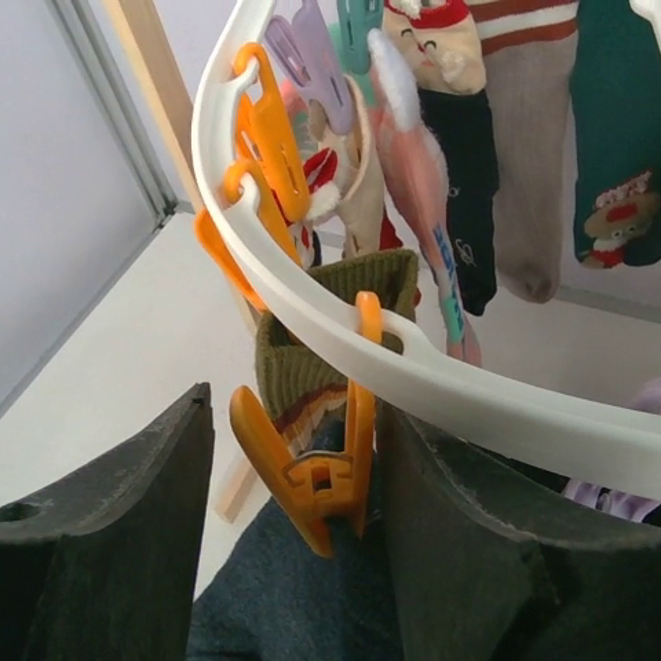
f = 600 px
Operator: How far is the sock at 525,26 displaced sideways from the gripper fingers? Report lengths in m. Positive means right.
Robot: 0.133
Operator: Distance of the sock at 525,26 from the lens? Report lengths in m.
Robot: 0.344
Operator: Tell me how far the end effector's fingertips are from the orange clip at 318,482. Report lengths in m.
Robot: 0.022
